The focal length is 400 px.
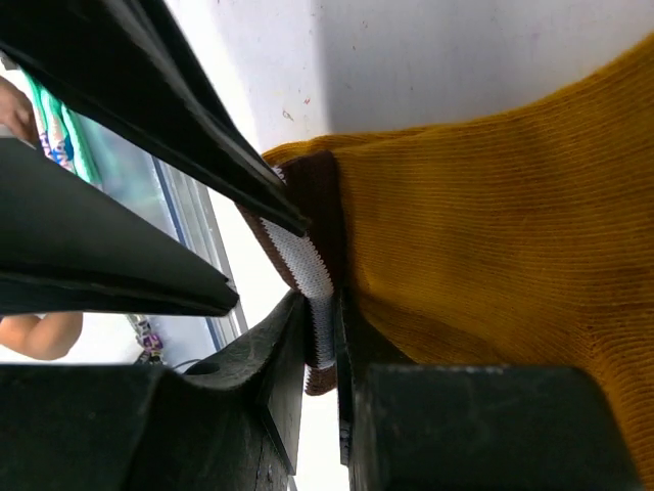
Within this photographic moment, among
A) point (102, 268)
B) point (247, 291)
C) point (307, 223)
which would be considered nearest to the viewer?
point (102, 268)

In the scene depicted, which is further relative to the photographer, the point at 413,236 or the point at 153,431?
the point at 413,236

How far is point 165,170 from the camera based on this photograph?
0.964 ft

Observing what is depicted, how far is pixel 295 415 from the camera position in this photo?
0.110m

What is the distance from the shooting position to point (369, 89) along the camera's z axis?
0.111 metres

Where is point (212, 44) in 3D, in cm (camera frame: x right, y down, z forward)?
(-5.4, -8.7, 17.5)

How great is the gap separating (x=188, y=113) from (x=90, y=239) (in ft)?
0.119

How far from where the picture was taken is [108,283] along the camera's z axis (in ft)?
0.246

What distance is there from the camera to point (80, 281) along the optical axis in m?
0.071

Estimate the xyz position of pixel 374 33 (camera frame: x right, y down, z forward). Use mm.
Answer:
(10, -54, 103)

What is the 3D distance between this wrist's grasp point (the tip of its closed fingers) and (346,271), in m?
0.022

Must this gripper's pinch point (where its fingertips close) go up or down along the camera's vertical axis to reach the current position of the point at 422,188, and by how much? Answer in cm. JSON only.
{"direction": "up", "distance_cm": 3.2}

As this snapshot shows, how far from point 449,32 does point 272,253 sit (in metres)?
0.077

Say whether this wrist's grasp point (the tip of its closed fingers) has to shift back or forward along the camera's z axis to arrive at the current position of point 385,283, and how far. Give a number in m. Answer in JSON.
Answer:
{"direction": "back", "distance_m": 0.029}

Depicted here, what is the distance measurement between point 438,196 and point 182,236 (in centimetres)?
26.4

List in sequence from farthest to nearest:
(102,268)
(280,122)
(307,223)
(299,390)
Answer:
(280,122) > (299,390) > (307,223) > (102,268)

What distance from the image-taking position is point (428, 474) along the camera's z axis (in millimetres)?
29

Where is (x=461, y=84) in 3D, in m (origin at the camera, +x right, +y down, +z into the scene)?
(0.028, -0.035, 0.089)

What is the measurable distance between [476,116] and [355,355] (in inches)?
2.29

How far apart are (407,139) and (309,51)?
2.02 inches

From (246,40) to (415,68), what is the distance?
84mm

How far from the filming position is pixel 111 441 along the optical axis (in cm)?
3.0

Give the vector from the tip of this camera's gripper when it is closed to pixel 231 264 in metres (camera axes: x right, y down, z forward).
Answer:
(-0.061, -0.005, 0.107)

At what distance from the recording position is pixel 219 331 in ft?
1.110

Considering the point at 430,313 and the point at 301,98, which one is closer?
the point at 430,313

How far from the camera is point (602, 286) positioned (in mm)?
70

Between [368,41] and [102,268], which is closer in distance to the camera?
[102,268]
